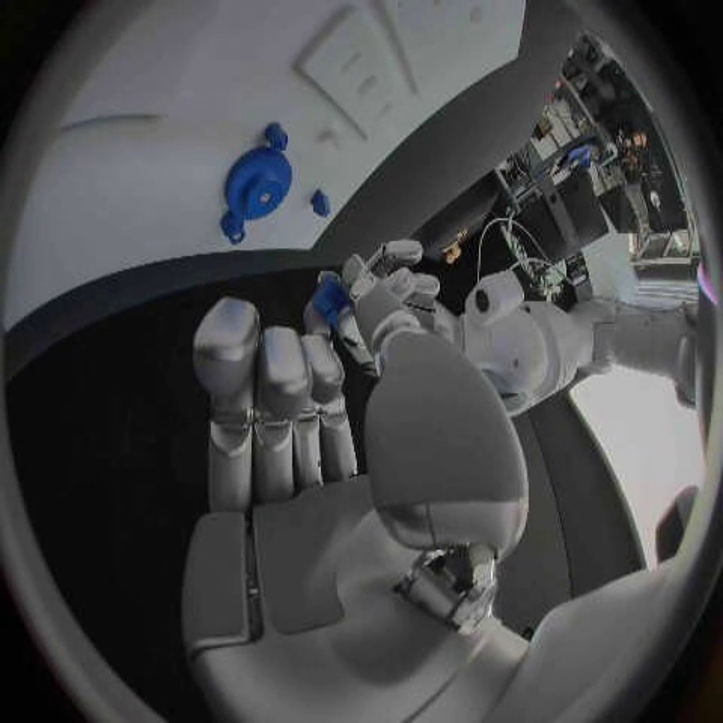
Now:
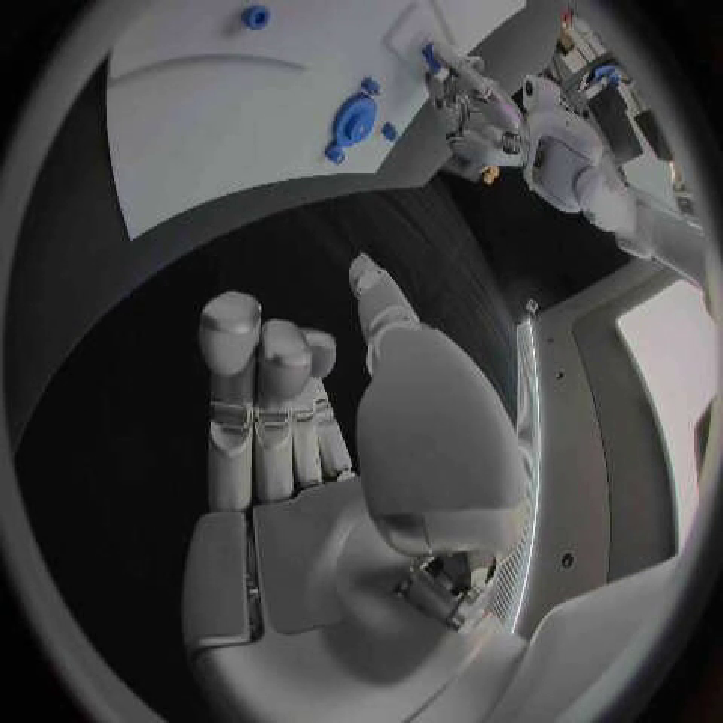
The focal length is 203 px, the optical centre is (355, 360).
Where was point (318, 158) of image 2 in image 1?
[212, 234]
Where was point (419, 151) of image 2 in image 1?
[370, 227]
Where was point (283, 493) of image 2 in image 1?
moved
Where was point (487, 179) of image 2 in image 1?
[449, 260]
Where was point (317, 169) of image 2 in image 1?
[215, 245]
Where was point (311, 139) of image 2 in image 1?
[194, 210]
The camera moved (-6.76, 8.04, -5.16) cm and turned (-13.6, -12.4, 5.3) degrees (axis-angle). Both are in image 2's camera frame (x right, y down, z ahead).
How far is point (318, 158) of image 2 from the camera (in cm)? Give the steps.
Match in image 1: (212, 234)
Lens distortion: too large to triangulate
Estimated depth ≈ 20.6 cm
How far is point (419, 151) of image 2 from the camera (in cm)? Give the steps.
Match in image 1: (370, 227)
Lens distortion: too large to triangulate
Estimated depth ≈ 36.8 cm
